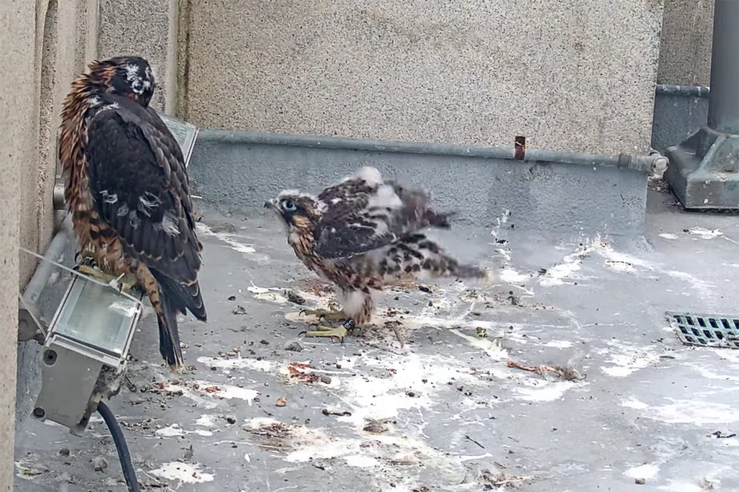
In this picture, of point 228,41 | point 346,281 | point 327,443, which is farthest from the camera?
point 228,41

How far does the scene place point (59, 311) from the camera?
10.3 ft

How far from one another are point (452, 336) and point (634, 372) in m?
0.82

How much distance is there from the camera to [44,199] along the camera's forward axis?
13.6 feet

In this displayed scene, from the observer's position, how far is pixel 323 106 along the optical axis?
6.62 m

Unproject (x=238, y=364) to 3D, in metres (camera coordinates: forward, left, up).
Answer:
(4.46, 0.53, -0.48)

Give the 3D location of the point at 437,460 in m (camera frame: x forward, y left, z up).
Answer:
(3.74, -0.23, -0.73)

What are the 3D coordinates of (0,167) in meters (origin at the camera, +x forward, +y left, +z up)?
(2.31, 0.77, 0.16)

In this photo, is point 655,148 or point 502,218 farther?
point 655,148

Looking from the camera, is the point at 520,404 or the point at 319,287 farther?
the point at 319,287

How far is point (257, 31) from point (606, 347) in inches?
115

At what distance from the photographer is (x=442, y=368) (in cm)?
459

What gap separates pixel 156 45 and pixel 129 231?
2557 millimetres

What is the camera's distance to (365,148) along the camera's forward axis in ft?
21.7

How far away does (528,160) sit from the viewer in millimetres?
6664

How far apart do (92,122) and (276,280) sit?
76.7 inches

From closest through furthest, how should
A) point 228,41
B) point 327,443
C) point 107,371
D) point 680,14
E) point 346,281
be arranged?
point 107,371, point 327,443, point 346,281, point 228,41, point 680,14

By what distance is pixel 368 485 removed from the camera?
353 centimetres

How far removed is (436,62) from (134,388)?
3.23 m

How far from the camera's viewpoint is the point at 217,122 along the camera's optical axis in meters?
6.65

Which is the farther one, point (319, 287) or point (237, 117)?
point (237, 117)

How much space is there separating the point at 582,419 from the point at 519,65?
300cm

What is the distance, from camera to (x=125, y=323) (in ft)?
10.7
